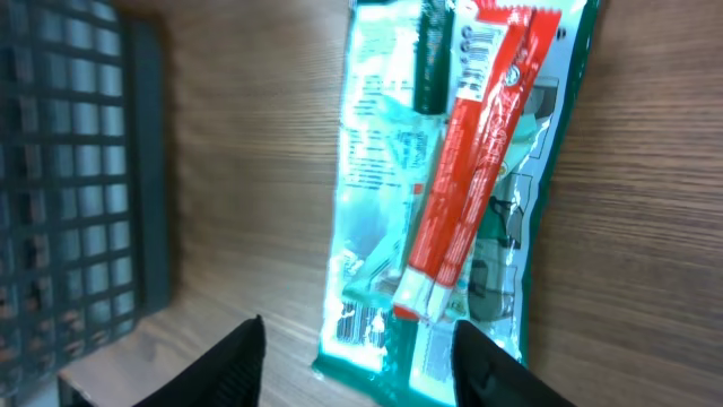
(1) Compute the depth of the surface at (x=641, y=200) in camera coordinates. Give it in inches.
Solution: 6.7 in.
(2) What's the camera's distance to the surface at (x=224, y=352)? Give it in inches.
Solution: 2.9 in.
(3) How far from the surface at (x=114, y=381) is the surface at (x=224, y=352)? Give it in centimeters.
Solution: 60.5 cm.
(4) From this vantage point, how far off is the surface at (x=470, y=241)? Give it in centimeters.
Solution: 16.4 cm.
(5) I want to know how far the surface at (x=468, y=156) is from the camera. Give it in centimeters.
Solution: 15.9 cm.
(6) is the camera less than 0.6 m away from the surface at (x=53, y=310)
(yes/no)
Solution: Yes.
